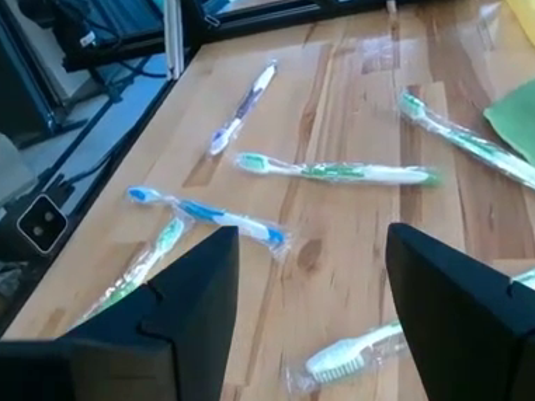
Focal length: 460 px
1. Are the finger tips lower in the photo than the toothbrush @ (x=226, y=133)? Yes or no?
Yes.
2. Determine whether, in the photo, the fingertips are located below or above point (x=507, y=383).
Above.
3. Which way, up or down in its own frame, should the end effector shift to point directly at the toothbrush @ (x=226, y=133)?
Down.
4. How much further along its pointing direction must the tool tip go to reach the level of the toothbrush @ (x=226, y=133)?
Approx. 15.0 in.
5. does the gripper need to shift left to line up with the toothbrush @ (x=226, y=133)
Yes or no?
Yes.
